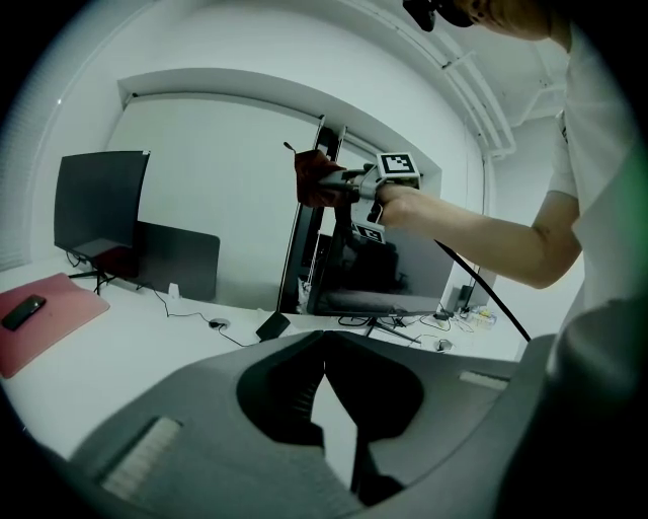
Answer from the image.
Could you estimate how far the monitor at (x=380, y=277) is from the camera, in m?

approximately 0.47m

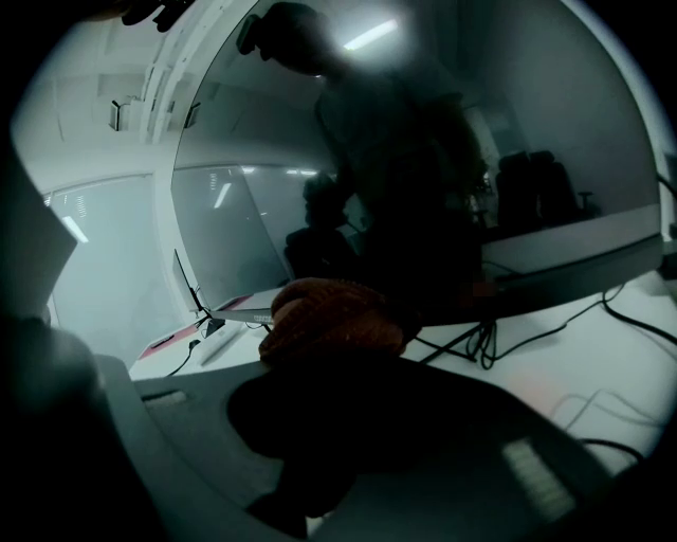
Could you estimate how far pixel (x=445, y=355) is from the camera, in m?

approximately 0.15m

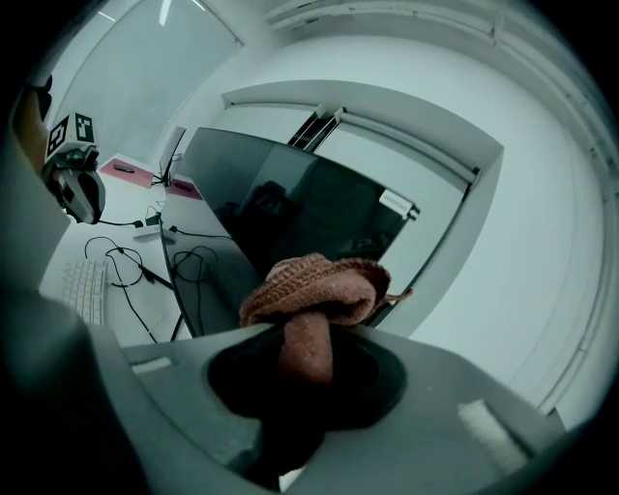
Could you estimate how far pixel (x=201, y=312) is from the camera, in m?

approximately 0.35m

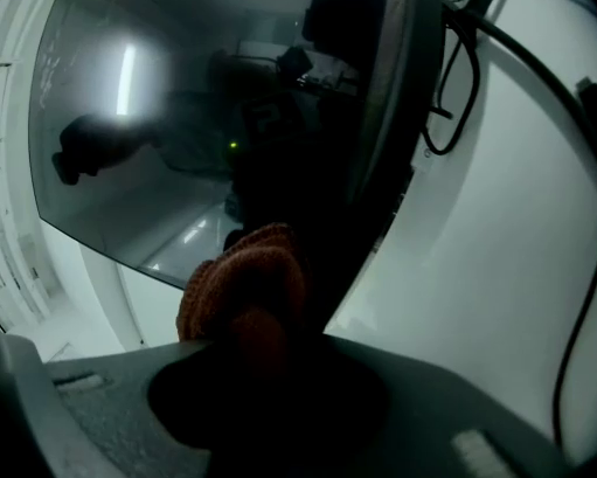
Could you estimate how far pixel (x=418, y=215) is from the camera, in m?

approximately 0.20m

